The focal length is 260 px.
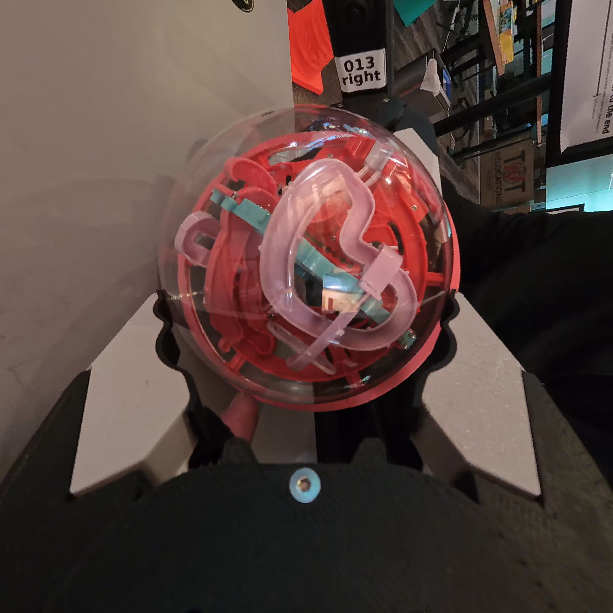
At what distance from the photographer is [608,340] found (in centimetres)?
27.7

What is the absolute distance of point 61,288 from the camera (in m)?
0.147

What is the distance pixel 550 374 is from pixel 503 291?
0.376 feet

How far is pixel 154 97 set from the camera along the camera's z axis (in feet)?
0.592

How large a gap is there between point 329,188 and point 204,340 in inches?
3.24

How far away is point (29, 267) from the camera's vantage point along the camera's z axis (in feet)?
0.453

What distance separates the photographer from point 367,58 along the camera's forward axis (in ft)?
0.653

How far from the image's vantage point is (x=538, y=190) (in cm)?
436.0

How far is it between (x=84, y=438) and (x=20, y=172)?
6.29 inches

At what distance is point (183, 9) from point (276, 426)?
0.362 meters

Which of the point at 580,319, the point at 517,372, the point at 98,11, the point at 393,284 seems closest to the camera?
the point at 517,372

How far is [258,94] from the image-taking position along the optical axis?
24.6 centimetres

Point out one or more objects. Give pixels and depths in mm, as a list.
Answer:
- maze ball (308,258): 99 mm

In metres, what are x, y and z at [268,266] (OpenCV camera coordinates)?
(-0.014, -0.015, 0.097)

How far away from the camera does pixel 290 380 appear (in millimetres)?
115

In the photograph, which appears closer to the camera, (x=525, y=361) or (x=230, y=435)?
(x=230, y=435)

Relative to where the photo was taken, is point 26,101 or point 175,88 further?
point 175,88

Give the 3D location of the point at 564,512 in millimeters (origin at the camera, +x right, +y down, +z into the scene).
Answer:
(49, 39, 49)
